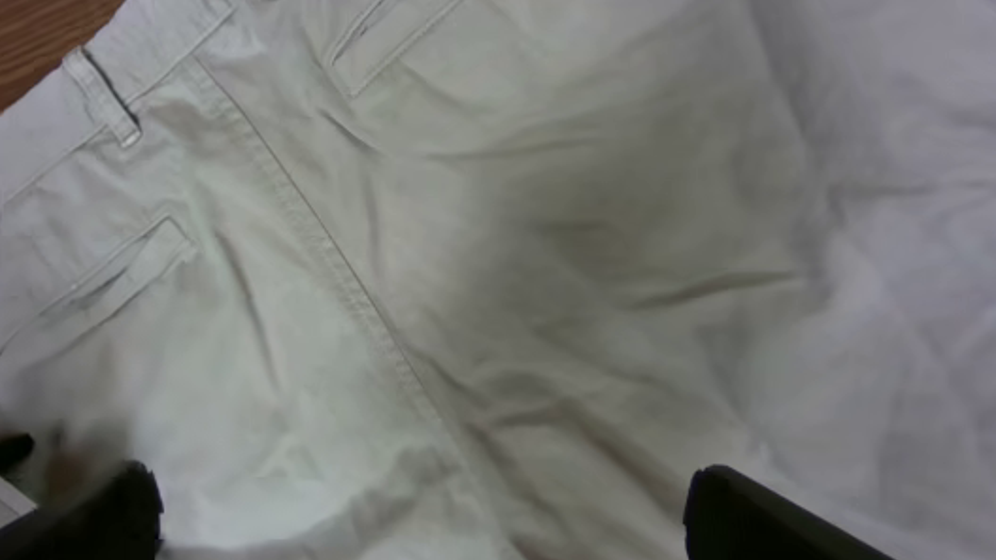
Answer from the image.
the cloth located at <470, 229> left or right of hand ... right
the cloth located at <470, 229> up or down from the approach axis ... down
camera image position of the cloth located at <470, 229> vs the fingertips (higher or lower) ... higher
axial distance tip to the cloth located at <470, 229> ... 19.1 cm
